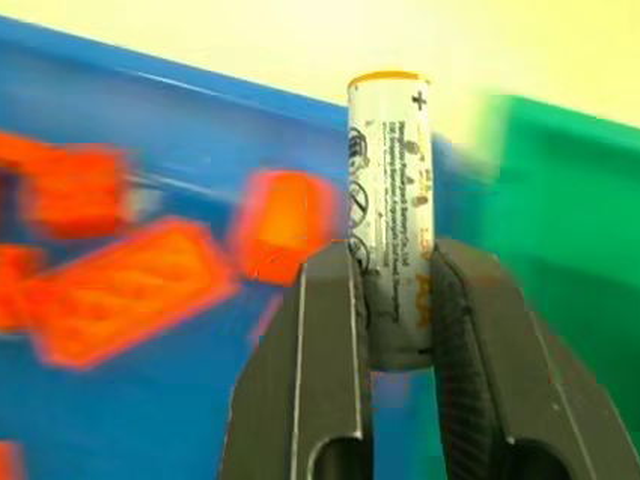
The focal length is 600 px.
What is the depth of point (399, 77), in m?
0.097
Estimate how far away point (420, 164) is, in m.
0.095
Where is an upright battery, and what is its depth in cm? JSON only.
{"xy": [389, 208], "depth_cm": 9.2}
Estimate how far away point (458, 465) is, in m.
0.069
